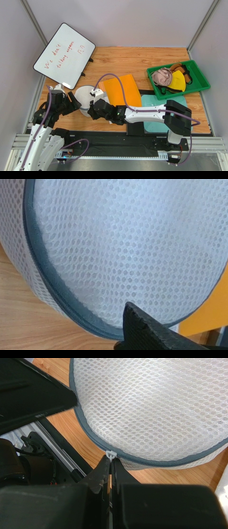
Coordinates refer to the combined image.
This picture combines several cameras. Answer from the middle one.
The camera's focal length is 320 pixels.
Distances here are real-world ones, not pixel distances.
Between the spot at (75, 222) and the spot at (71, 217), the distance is 0.004 m.
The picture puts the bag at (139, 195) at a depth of 0.184 m.
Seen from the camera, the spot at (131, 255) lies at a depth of 0.188 m.
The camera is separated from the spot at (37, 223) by 0.145 m.
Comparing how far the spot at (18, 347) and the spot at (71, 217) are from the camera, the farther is the spot at (18, 347).
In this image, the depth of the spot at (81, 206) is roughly 0.161 m.
